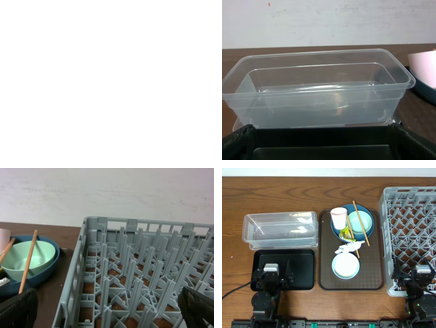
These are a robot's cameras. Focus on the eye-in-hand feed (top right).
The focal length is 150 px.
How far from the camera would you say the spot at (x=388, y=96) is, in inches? That's 9.6 inches.
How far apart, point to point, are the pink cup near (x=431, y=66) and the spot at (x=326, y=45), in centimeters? That's roughly 38.5 centimeters.
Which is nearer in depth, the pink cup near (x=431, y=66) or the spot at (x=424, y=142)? Going with the spot at (x=424, y=142).
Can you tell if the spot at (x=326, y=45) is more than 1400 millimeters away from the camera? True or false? False.
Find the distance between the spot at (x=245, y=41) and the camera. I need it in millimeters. Depth: 580 millimeters.
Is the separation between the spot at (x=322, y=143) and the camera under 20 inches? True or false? True.
